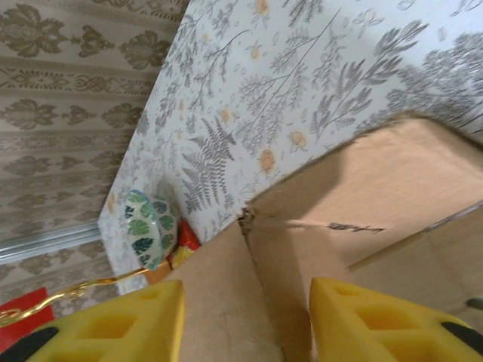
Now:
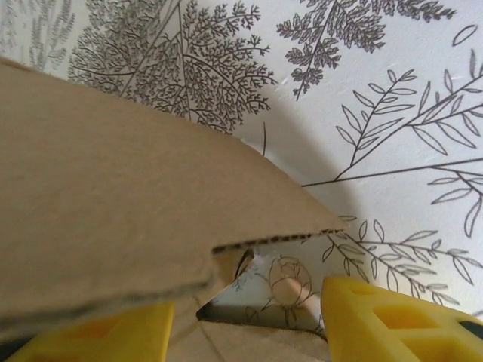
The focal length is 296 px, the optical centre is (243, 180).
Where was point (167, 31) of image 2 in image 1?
[469, 127]
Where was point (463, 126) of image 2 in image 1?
out of view
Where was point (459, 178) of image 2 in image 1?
out of view
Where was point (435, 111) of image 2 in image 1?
out of view
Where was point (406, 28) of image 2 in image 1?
out of view
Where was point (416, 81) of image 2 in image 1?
out of view
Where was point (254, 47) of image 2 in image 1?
out of view
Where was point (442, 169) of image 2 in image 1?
out of view
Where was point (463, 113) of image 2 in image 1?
out of view
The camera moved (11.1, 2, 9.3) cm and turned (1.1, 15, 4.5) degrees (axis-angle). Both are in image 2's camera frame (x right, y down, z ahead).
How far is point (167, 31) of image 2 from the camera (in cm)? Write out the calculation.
Match in image 1: (469, 127)
Lens distortion: small
With the camera's turn undone = (469, 127) rotated by (-1.1, -15, -4.5) degrees = (361, 128)
Disparity in x = 361 − 167 = 194 px
Pixels from centre = 361 − 243 = 118 px
Depth = (focal length × move right − pixels from centre × move ahead) / disparity = (296 × 11.1 − 118 × 9.3) / 194 = (3285.6 − 1097.4) / 194 = 2188.2 / 194 = 11.3 cm
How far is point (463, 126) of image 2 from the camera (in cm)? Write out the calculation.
Match in image 1: out of view, so can't triangulate
Depth by eye ≈ 6.8 cm
